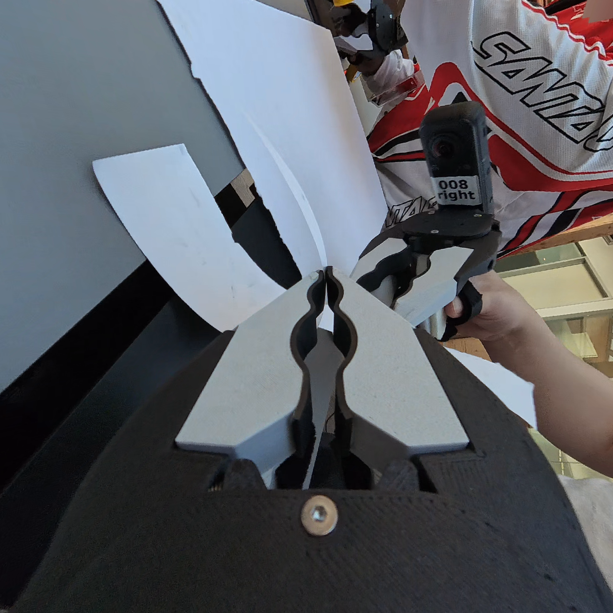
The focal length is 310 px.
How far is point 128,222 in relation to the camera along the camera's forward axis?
0.145 metres

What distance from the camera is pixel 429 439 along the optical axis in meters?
0.064

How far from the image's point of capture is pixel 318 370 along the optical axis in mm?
262

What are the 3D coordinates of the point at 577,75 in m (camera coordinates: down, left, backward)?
(-0.213, -0.250, -0.260)

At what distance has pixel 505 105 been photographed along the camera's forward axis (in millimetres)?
301

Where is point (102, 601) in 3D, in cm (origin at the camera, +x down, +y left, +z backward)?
(4.0, 2.7, -4.5)

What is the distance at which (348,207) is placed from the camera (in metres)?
0.388

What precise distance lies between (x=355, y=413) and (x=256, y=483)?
0.081 feet

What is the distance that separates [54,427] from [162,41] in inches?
7.98

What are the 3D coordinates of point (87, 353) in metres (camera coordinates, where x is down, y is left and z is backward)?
(0.018, 0.083, -0.126)

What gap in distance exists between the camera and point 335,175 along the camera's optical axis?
0.364 m

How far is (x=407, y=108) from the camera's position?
0.553 m

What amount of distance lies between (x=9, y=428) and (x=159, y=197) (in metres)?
0.110

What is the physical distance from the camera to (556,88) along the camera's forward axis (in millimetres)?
271

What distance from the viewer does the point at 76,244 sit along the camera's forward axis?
0.127 metres

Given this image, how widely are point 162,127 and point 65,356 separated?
125mm

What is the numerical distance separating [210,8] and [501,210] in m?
0.483

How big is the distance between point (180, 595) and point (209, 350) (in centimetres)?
5.5
